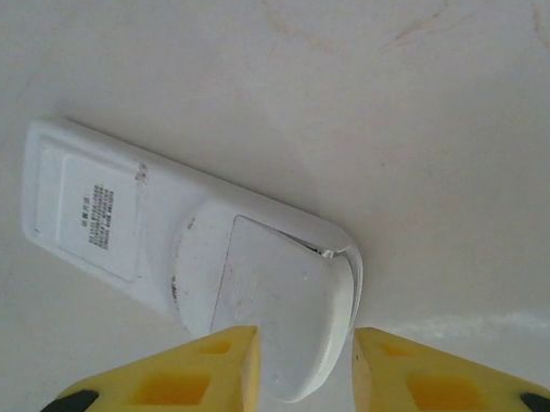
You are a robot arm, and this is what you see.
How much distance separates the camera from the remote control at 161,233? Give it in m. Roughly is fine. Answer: 0.15 m
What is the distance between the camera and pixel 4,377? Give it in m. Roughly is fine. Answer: 0.25 m
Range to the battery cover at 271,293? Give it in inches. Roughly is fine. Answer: 5 in
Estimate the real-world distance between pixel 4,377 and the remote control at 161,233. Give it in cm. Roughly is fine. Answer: 17 cm
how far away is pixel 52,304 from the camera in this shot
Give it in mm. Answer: 214 mm
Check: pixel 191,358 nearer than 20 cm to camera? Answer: yes
